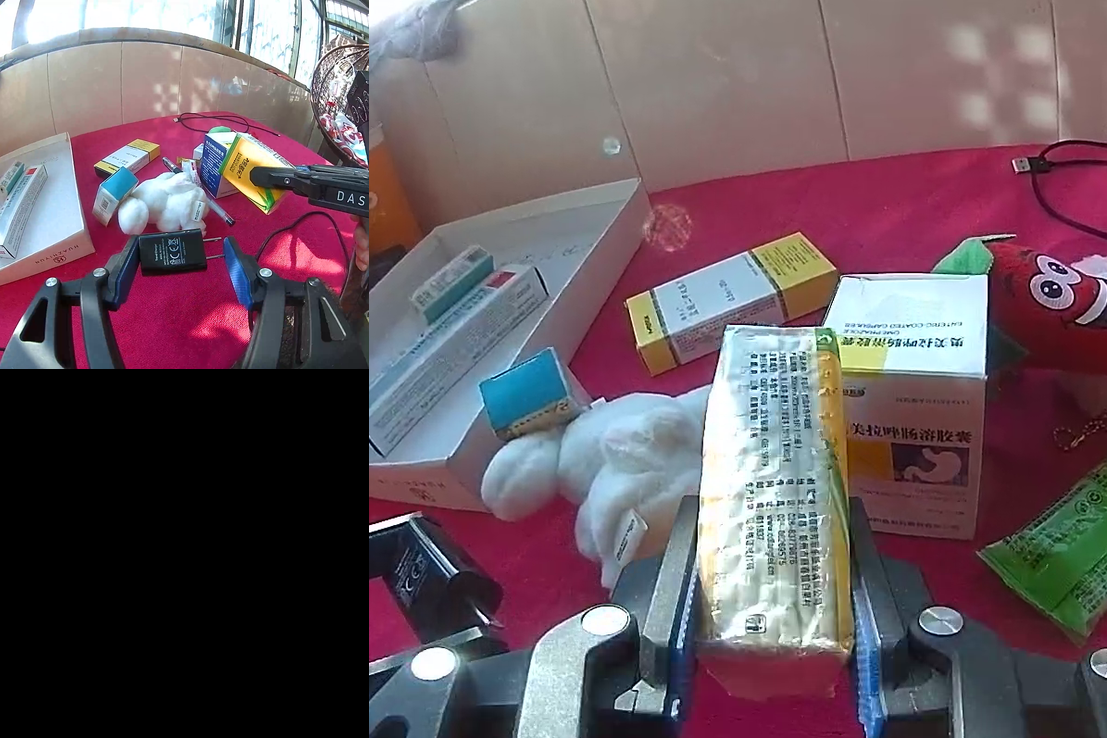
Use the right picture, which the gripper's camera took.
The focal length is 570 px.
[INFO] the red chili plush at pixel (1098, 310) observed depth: 6.5 inches
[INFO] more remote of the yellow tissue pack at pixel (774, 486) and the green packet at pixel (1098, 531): The green packet
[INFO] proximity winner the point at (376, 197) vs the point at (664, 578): The point at (664, 578)
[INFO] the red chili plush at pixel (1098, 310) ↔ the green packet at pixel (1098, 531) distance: 3.0 inches
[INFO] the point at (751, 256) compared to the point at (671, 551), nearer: The point at (671, 551)
